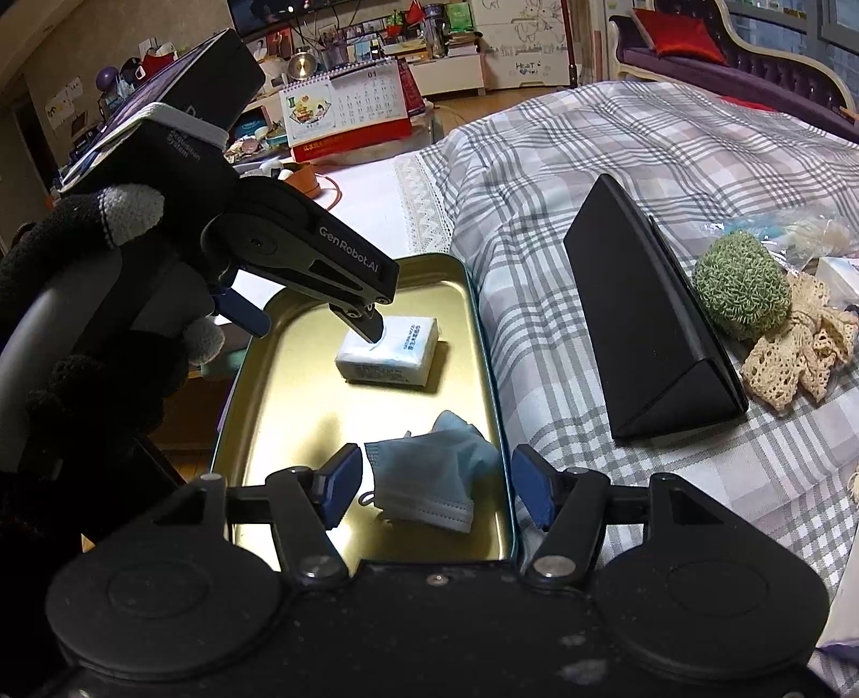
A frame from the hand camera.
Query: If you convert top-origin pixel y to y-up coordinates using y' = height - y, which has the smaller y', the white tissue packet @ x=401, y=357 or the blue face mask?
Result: the blue face mask
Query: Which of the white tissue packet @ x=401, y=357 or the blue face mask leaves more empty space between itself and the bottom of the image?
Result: the white tissue packet
